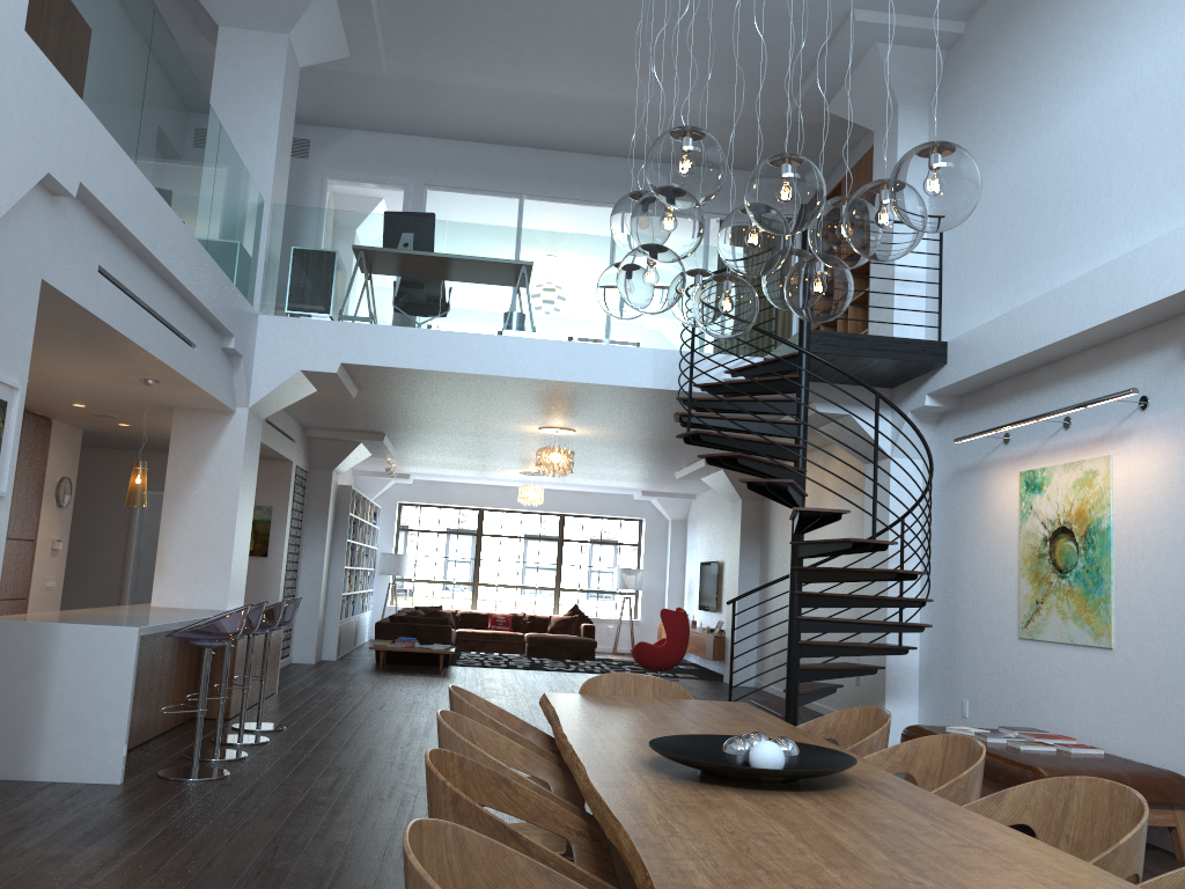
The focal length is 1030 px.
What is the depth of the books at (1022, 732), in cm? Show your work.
Edges: (997, 730), (1054, 738)
Physical span ≈ 38.2 cm
Span in the image = √((1054 - 997)² + (738 - 730)²) = 58 px
Distance from the camera = focal length · physical span / span in the image = 1030 · 38.2 / 58 = 678.4 cm
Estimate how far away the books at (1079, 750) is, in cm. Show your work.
Edges: (1057, 749), (1104, 751)
Physical span ≈ 28.2 cm
Span in the image = √((1104 - 1057)² + (751 - 749)²) = 47 px
Distance from the camera = focal length · physical span / span in the image = 1030 · 28.2 / 47 = 618.0 cm
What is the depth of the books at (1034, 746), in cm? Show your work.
Edges: (1007, 745), (1056, 748)
Physical span ≈ 29.3 cm
Span in the image = √((1056 - 1007)² + (748 - 745)²) = 49 px
Distance from the camera = focal length · physical span / span in the image = 1030 · 29.3 / 49 = 615.9 cm
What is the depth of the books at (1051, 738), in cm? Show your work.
Edges: (1020, 736), (1076, 738)
Physical span ≈ 34.9 cm
Span in the image = √((1076 - 1020)² + (738 - 736)²) = 56 px
Distance from the camera = focal length · physical span / span in the image = 1030 · 34.9 / 56 = 641.9 cm
